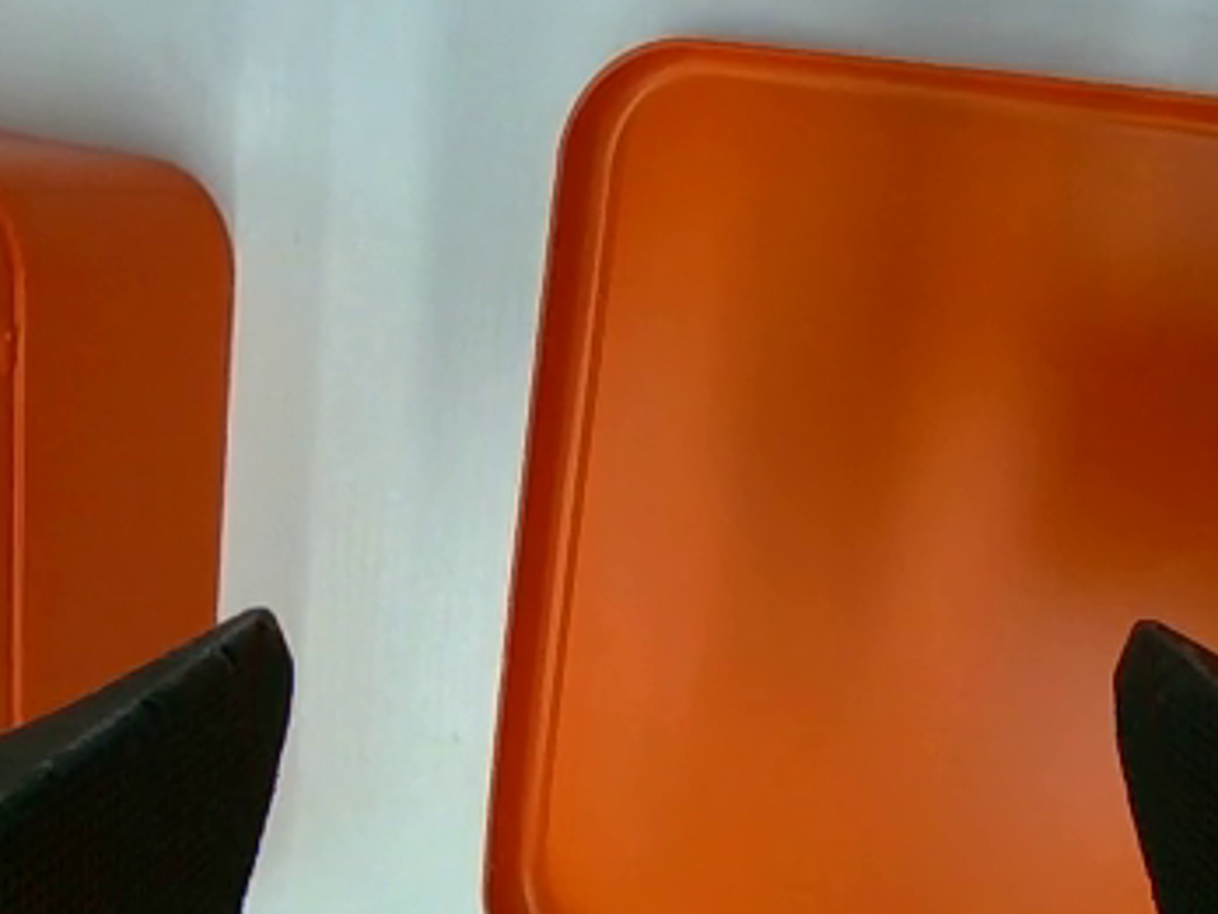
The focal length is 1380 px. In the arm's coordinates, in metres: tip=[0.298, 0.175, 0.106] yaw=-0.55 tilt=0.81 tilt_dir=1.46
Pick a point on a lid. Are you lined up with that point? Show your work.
Lid: at (946, 376)
Going straight down, the gripper lands at: (923, 520)
Offset right in the image ≈ 0.004 m
Offset up in the image ≈ 0.025 m
Image right, in the arm's axes = (cos(yaw), sin(yaw)) = (cos(-0.55), sin(-0.55)) = (0.853, -0.523)
Image up, in the arm's axes = (-sin(yaw), cos(yaw)) = (0.523, 0.853)
Move = offset right × image right + offset up × image up = 0.004 × (0.853, -0.523) + 0.025 × (0.523, 0.853) = (0.016, 0.019) m
Target = tip + move = (0.298, 0.175) + (0.016, 0.019) = (0.314, 0.194) m
Length of the move = √(0.016² + 0.019²) = 0.025 m
Lined up (within 0.02 m)? 0.025 ≥ 0.02, so no
